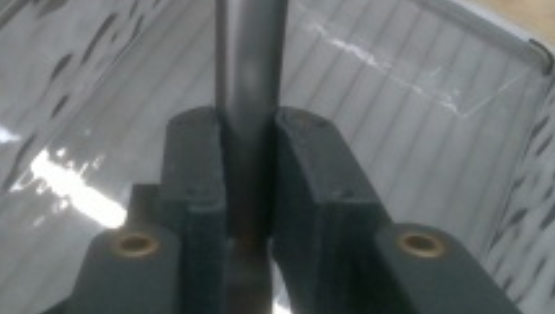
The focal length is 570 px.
**Estimate the distance that separates the surface at x=94, y=297 and the surface at x=468, y=141. (in cm) Round it. Format: JSON**
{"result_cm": 20}

**If I'm looking through this camera, how far away is the surface at x=359, y=253 in cm? Round it. Format: JSON**
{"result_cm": 8}

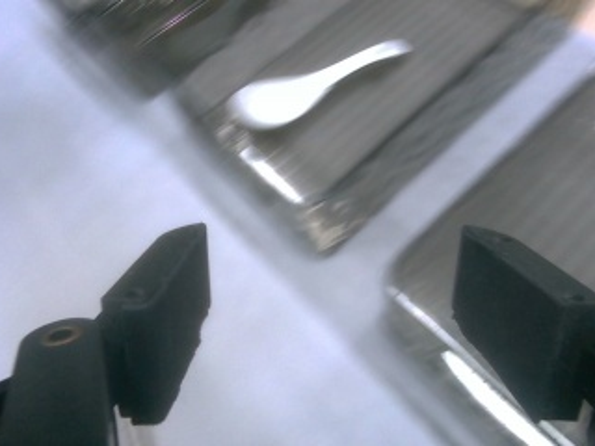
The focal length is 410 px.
**Estimate the distance that separates the spoon at x=311, y=84 and the surface at x=443, y=194. (in cm) Round it. Format: JSON**
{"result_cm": 12}

**If I'm looking through this camera, how far away is the spoon at x=311, y=84 in cm? Round it. Format: JSON**
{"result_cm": 28}

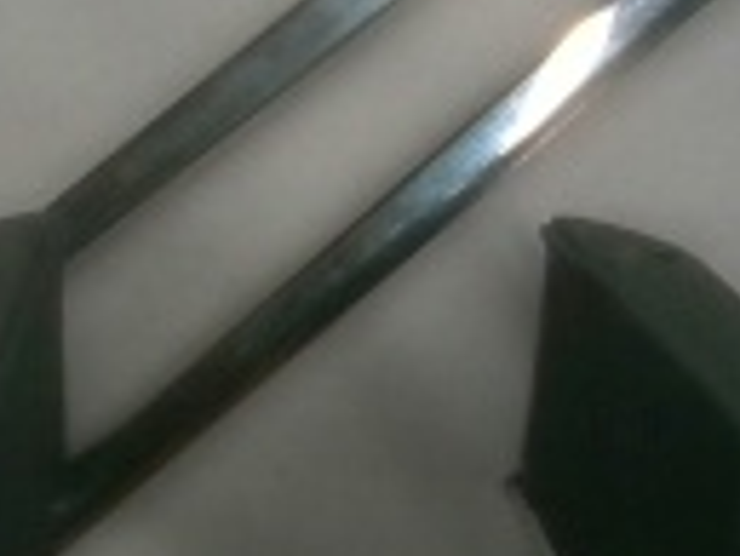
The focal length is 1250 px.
**Estimate the distance that separates the surface at x=398, y=2 and the surface at x=456, y=381. (in cm) Round it. Format: JSON**
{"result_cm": 3}

**If I'm looking through this camera, how far away is the surface at x=398, y=2 in cm? Round it. Format: JSON**
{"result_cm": 11}

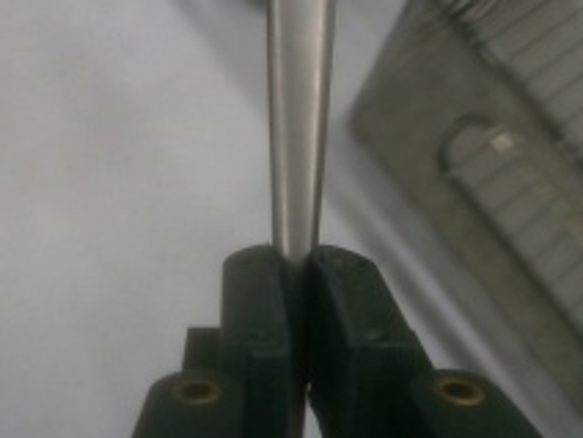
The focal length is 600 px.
**Estimate the distance that separates the fork at x=301, y=73 and the surface at x=240, y=205. (in cm) Round it. Format: JSON**
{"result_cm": 12}

**If I'm looking through this camera, how far away is the surface at x=240, y=205 in cm? Round it. Format: JSON**
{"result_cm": 20}

